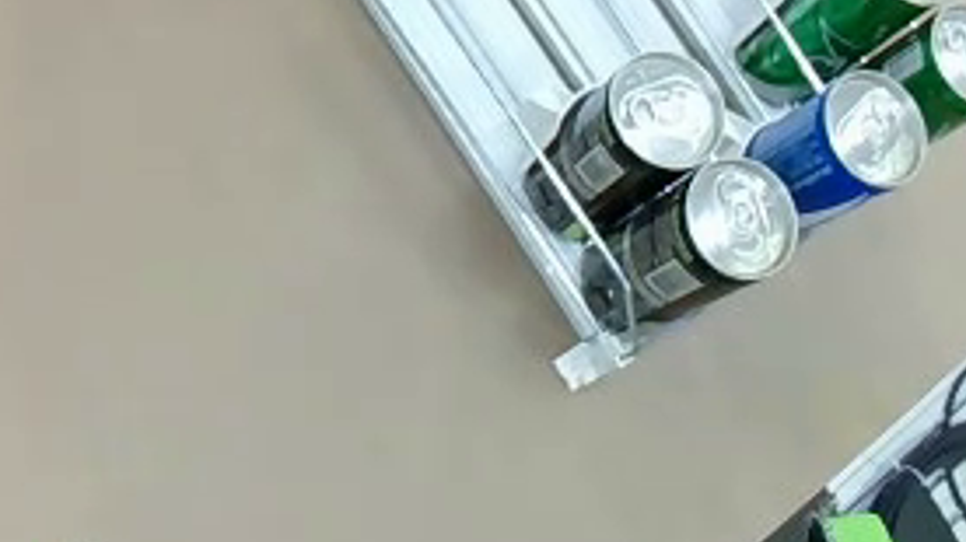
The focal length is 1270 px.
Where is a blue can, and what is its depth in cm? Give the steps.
Position in the image: (845, 148)
Opposite edges: (812, 98), (873, 193)
Size in pixels = sqrt((873 - 812)**2 + (193 - 98)**2) = 113 px
Physical size ~ 4.7 cm
Depth = focal length * physical size / size in pixels = 1270 * 4.7 / 113 = 52.8 cm
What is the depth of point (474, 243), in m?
0.606
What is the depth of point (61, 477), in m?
0.536
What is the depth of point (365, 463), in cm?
56.7
